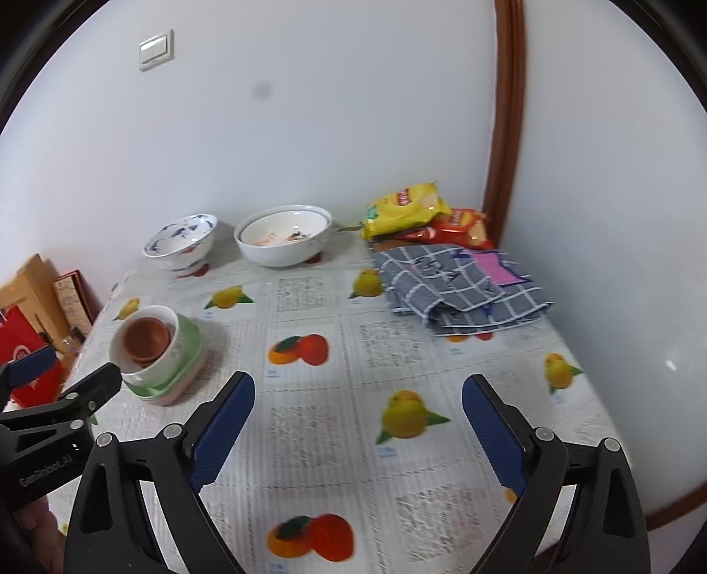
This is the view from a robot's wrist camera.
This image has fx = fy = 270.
Tell me which of the table seen at (318,424) and point (543,280) is more distant from the lens.

point (543,280)

Can you tell how far point (547,114) is from the camera? (in inches)

approximately 14.8 inches

How far into the scene is point (145,270), counting from the camera? (in inches)

approximately 20.0 inches

Give me the direct distance from point (543,280) to the table seen at (318,424). (in inches)

approximately 22.3 inches

Camera distance of point (196,433)? (in inches)

approximately 2.7 inches

Does point (324,199) lie beyond 50 inches of the camera?

no

